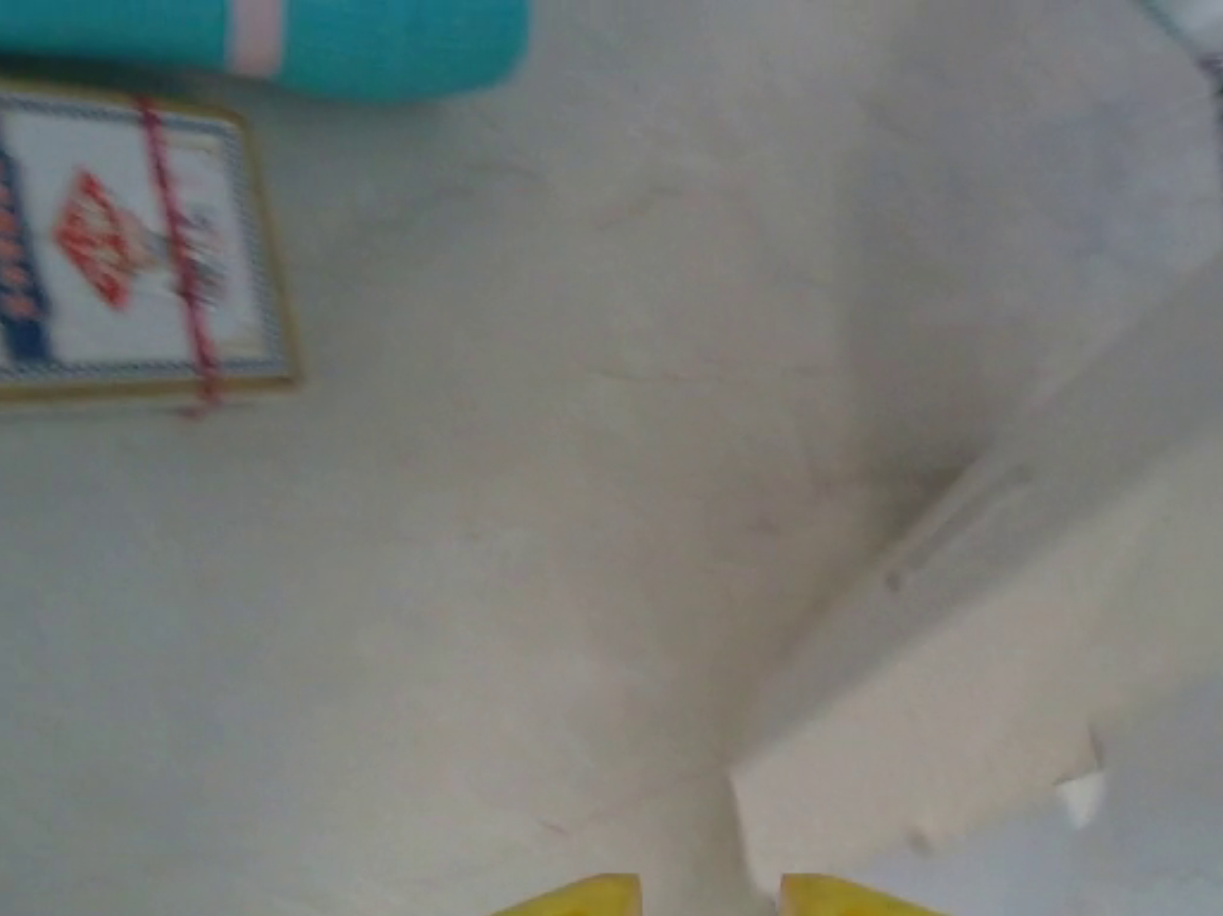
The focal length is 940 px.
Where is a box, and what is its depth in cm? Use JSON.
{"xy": [117, 272], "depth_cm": 17.2}
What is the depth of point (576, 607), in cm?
25.4
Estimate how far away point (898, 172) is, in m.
0.38
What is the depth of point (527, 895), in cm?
23.5
